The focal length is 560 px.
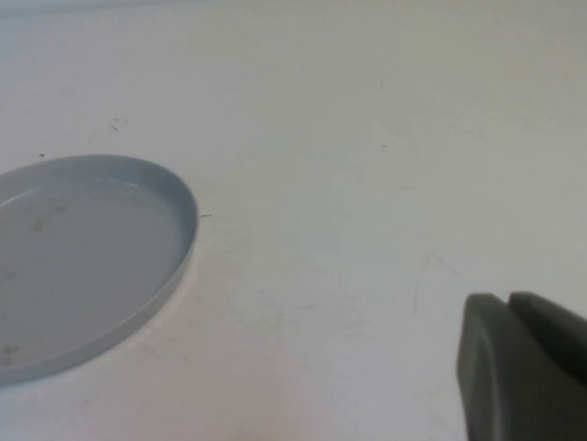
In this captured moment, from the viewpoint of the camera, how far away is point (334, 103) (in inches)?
18.43

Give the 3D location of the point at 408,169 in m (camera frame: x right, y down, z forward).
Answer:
(0.079, -0.035, 0.389)

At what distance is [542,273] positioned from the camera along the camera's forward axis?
0.309 meters

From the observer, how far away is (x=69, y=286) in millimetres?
313

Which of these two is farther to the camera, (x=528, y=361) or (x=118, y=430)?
(x=118, y=430)

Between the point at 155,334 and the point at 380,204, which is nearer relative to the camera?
the point at 155,334

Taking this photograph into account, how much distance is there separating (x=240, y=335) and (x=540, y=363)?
0.210m

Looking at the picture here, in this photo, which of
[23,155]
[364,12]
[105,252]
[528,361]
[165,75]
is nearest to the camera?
[528,361]

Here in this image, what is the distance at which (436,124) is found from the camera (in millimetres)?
435

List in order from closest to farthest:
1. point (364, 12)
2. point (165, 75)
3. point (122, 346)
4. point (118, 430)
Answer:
point (118, 430) < point (122, 346) < point (165, 75) < point (364, 12)

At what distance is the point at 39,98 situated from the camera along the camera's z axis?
1.617 feet

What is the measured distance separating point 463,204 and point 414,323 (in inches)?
4.16

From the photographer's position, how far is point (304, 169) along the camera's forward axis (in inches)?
15.58

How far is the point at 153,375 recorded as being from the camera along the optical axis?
267 mm

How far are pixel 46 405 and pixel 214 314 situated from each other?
0.088m

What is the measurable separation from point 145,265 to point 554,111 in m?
0.329

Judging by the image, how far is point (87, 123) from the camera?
0.456 meters

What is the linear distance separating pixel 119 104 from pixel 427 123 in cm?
25.5

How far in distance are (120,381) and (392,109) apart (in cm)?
30.0

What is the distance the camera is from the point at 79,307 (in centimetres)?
30.0

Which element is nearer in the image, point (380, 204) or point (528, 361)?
point (528, 361)

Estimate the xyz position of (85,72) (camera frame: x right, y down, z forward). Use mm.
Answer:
(-195, -139, 532)

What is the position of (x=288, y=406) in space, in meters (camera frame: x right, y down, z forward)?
(-0.002, 0.083, 0.252)
